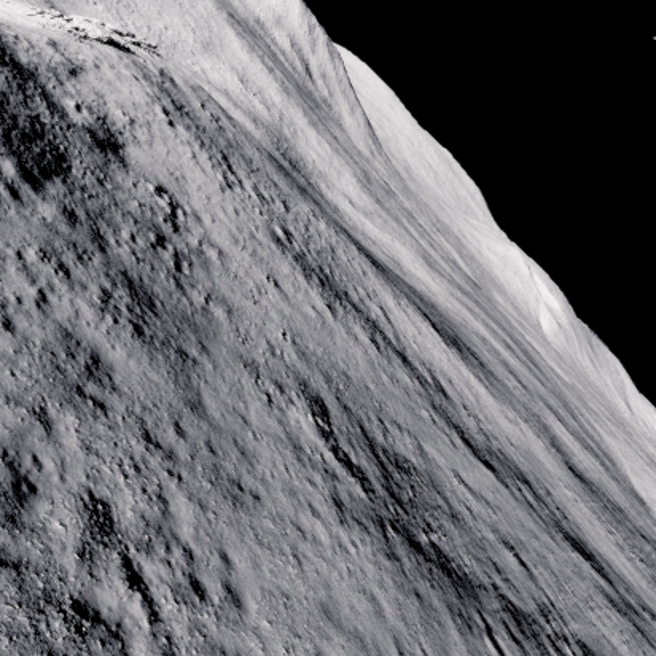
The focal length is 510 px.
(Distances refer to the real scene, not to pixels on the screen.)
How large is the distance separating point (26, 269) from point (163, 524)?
7.05 meters

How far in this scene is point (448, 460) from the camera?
23959 mm

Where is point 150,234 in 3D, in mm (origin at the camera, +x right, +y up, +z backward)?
(-6229, 3138, -18060)

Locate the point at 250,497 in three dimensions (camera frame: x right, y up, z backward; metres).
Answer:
(-1.82, -4.00, -11.43)

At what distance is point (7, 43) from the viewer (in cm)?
2091

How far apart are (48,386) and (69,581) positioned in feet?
13.5

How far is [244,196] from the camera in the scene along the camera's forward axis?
101ft

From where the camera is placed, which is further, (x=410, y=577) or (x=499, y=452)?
(x=499, y=452)

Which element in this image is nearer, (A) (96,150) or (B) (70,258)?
(B) (70,258)

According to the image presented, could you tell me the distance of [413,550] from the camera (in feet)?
48.7

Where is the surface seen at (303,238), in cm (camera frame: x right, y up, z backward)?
(-170, 565, -3432)

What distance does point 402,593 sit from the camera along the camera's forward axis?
41.5 ft

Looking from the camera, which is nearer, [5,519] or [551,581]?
[5,519]

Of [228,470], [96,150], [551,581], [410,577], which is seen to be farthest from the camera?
[551,581]

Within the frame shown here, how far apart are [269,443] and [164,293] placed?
19.1 ft

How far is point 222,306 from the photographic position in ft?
59.9

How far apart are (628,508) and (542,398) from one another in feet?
60.1

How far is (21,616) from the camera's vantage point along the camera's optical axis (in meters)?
6.09

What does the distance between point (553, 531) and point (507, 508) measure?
5.81m

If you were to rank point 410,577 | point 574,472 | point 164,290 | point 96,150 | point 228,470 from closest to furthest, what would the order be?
1. point 228,470
2. point 410,577
3. point 164,290
4. point 96,150
5. point 574,472

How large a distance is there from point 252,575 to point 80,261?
31.0ft

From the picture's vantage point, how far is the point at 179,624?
7572 mm

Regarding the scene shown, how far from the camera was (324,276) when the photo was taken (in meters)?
31.5
